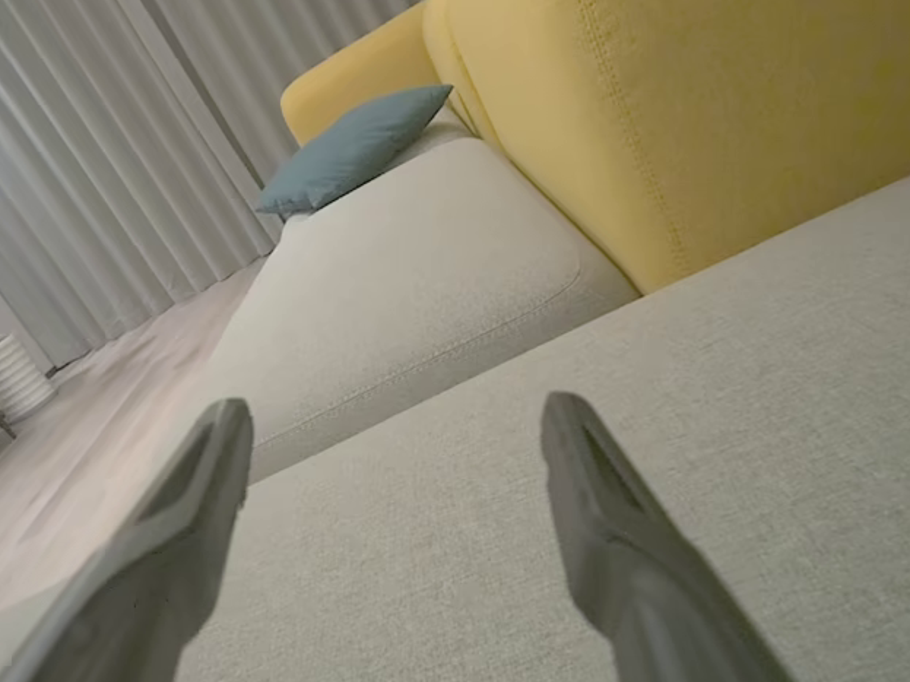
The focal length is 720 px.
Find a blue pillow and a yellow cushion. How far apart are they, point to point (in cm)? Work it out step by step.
Blue pillow: at (357, 148), depth ≈ 175.7 cm
Yellow cushion: at (719, 38), depth ≈ 51.3 cm
Offset in the image plane ≈ 42.6 cm
Depth offset = 175.7 - 51.3 = 124.4 cm
Straight-line distance = sqrt(offset in the image plane^2 + depth offset^2) = sqrt(42.6^2 + 124.4^2) = 131.5 cm
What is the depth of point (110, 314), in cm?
414.1
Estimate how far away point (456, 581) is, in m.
0.315
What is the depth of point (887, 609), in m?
0.214
